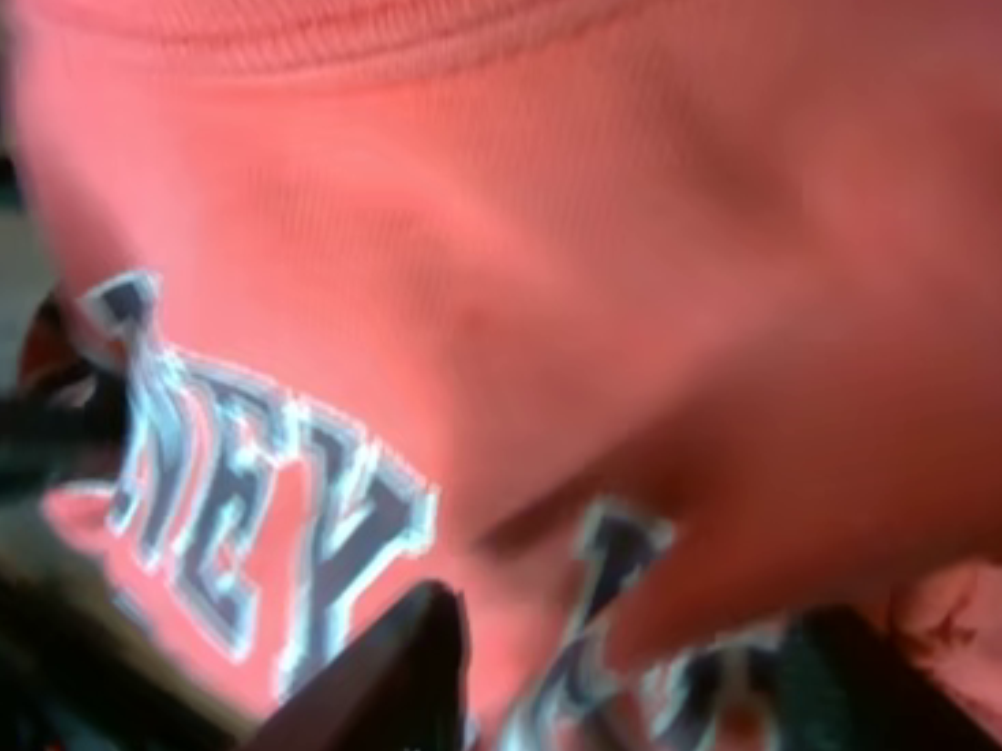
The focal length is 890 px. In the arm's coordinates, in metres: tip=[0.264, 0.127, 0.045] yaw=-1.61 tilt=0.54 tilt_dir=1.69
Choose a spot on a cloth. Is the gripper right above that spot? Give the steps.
Cloth: pixel (722, 203)
Spot straight below the gripper: (684, 541)
Offset right in the image ≈ -0.002 m
Offset up in the image ≈ 0.040 m
Image right, in the arm's axes = (cos(yaw), sin(yaw)) = (cos(-1.61), sin(-1.61)) = (-0.039, -0.999)
Image up, in the arm's axes = (-sin(yaw), cos(yaw)) = (0.999, -0.039)
Move = offset right · image right + offset up · image up = -0.002 · (-0.039, -0.999) + 0.040 · (0.999, -0.039) = (0.040, 0.000) m
Goal = tip + move = (0.264, 0.127) + (0.040, 0.000) = (0.304, 0.127) m
Length of the move = √(0.040² + 0.000²) = 0.040 m
Lined up (within 0.02 m)? 0.040 ≥ 0.02, so no
